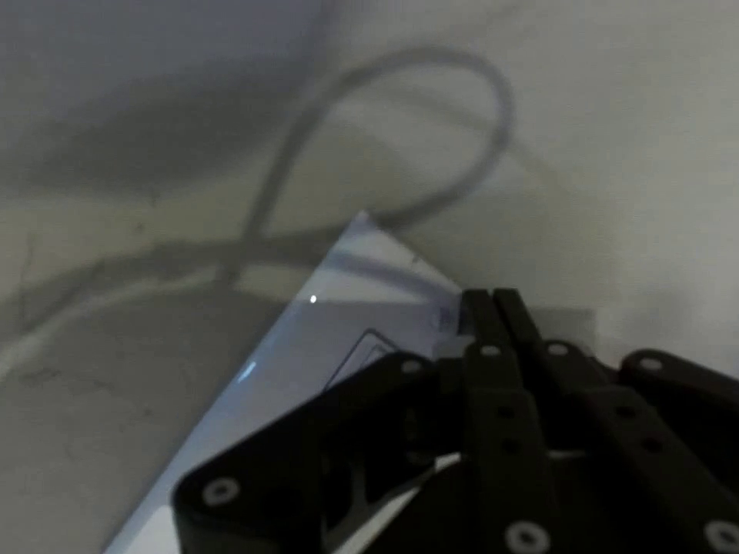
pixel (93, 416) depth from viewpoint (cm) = 17
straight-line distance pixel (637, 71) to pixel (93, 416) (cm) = 20
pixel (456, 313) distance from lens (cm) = 18
